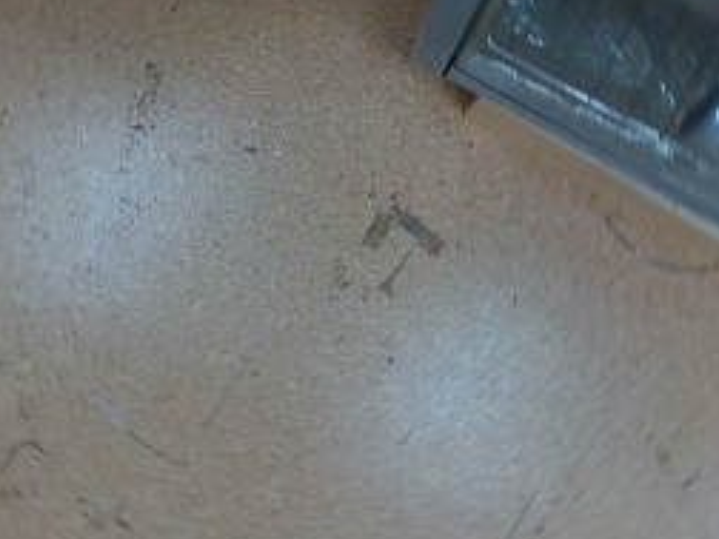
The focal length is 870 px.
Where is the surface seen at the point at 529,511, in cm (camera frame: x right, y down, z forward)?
(10.3, 14.7, 53.0)

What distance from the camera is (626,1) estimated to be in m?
0.428

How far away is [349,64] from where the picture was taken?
0.514 metres

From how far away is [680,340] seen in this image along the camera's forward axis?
52.6 cm

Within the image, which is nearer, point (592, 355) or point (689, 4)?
point (689, 4)

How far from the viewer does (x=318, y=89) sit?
1.689 ft

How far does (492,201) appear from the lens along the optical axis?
52.0cm

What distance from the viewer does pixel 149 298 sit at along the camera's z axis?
0.519 m

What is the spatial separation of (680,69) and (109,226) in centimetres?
32.6

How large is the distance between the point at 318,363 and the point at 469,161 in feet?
0.496

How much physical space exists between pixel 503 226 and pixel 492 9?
19.0 cm

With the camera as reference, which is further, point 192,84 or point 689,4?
point 192,84

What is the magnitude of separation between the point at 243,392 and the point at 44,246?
14.4cm

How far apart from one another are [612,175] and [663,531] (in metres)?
0.225

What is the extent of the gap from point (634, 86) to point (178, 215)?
26.5 centimetres

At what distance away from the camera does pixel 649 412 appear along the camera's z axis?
52.8cm

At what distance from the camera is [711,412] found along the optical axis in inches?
20.81

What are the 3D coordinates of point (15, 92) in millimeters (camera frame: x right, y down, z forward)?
(-199, -102, 511)

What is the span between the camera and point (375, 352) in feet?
1.716

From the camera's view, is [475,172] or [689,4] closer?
[689,4]

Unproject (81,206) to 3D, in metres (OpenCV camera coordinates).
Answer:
(-0.163, -0.037, 0.515)
